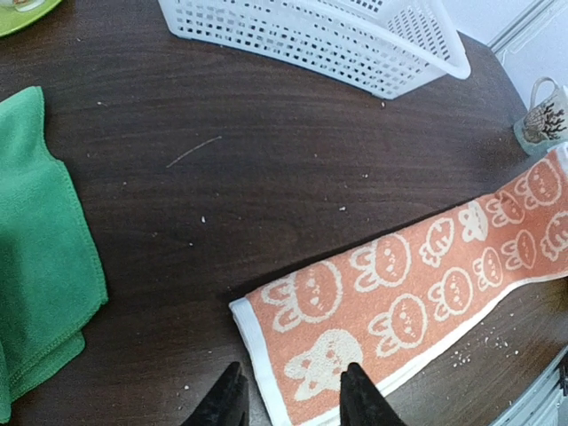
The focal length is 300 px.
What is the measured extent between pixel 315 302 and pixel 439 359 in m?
0.153

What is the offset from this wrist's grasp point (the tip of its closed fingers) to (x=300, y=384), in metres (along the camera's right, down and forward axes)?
(0.005, 0.067, 0.105)

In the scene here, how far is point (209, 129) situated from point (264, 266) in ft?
0.422

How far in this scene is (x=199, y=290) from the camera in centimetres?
20.6

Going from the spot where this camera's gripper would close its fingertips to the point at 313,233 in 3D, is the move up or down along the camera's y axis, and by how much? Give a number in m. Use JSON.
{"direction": "up", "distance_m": 0.043}

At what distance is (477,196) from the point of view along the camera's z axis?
0.343m

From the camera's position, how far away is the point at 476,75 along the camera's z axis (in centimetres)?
47.2

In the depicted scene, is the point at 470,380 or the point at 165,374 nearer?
the point at 165,374

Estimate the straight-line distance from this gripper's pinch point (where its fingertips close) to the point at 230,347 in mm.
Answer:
123

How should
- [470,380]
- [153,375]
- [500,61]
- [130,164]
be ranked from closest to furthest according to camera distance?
[153,375] < [130,164] < [470,380] < [500,61]

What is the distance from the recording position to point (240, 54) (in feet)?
0.941

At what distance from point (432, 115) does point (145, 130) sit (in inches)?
13.87

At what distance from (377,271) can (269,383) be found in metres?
0.127

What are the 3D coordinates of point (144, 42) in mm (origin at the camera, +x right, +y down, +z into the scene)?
(-158, -193, 255)

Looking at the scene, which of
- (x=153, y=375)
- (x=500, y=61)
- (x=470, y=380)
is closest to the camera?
(x=153, y=375)

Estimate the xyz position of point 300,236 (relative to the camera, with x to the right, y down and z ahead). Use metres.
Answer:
(0.007, 0.012, 0.244)

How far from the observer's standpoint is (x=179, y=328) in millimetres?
193

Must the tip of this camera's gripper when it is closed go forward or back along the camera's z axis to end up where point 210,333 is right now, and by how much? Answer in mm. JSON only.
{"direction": "forward", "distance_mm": 106}

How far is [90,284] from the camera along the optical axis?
176 mm

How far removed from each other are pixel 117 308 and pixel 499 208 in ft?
1.402

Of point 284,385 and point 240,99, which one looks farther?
point 240,99

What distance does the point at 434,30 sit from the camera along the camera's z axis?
0.291 meters

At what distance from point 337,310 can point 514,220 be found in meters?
0.269

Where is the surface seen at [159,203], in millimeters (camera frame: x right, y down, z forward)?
(-102, -14, 215)

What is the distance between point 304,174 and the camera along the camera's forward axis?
0.866 feet

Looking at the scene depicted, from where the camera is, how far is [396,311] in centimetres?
24.2

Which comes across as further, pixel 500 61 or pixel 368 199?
pixel 500 61
